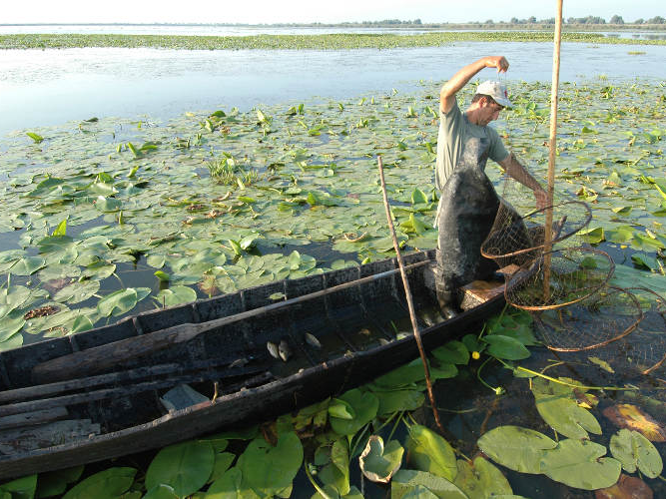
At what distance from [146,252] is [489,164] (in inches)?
236

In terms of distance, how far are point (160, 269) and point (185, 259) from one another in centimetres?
28

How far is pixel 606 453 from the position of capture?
2.49m

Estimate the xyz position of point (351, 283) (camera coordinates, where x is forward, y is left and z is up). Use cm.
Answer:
(350, -16, -28)

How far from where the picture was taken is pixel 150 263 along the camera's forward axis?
180 inches

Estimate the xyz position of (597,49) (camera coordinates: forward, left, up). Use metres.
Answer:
(31.20, -19.81, 14.99)

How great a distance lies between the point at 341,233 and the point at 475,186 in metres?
2.26

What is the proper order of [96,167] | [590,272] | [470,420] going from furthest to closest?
[96,167]
[590,272]
[470,420]

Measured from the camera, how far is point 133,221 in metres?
5.52

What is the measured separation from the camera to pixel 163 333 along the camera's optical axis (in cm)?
299

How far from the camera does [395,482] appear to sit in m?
2.35

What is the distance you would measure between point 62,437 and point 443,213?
9.58 ft

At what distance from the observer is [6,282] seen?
4.24 meters

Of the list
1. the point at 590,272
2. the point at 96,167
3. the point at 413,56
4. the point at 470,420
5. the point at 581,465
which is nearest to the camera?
the point at 581,465

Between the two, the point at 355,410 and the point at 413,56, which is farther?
the point at 413,56

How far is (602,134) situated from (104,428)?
32.8 feet

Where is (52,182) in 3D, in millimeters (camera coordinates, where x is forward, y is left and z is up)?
(6503, 4234, 1019)

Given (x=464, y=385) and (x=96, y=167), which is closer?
(x=464, y=385)

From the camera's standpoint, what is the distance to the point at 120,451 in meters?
2.36

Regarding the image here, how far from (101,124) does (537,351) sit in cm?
1083

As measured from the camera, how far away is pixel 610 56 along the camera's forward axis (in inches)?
1025

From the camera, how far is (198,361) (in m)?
3.07

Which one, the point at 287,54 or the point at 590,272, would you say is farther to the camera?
the point at 287,54
